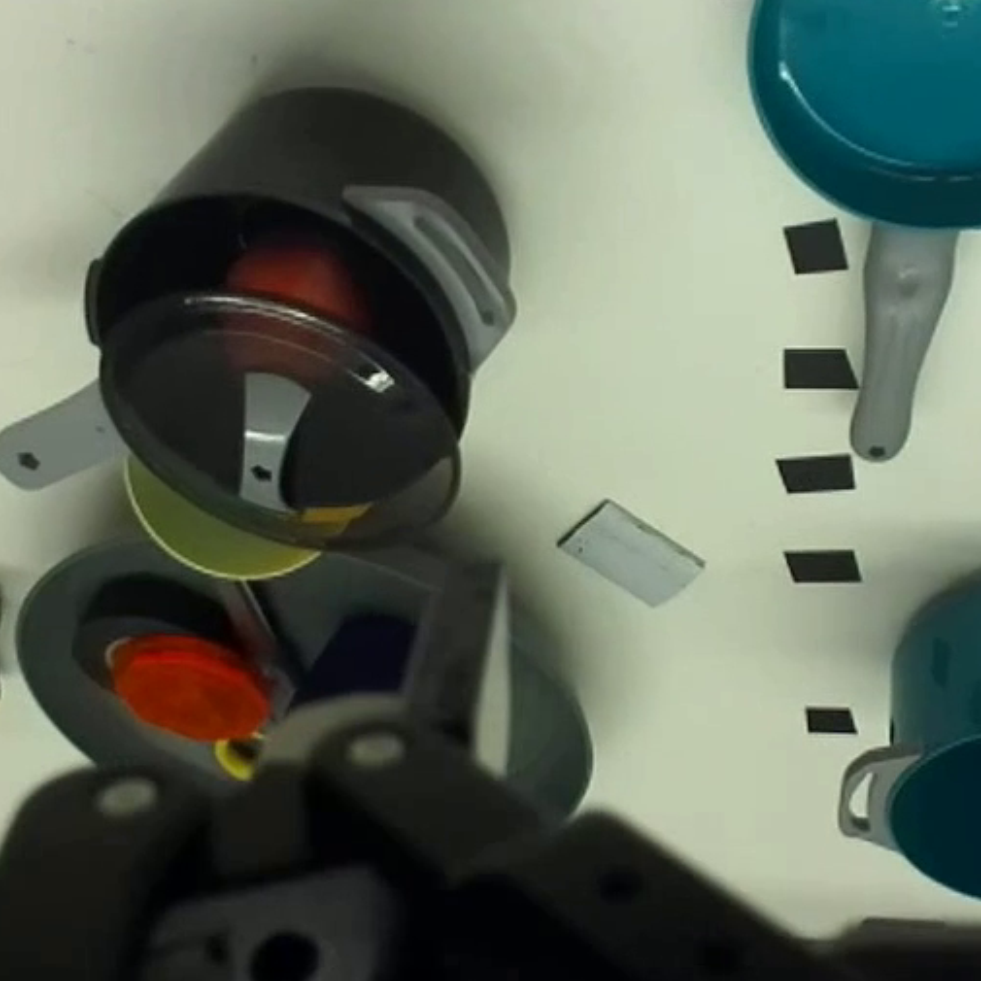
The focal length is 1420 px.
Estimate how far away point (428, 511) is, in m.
0.456
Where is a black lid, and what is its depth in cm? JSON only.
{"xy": [276, 416], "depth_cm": 40.9}
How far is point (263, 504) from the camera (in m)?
0.446
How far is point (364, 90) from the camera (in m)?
0.455
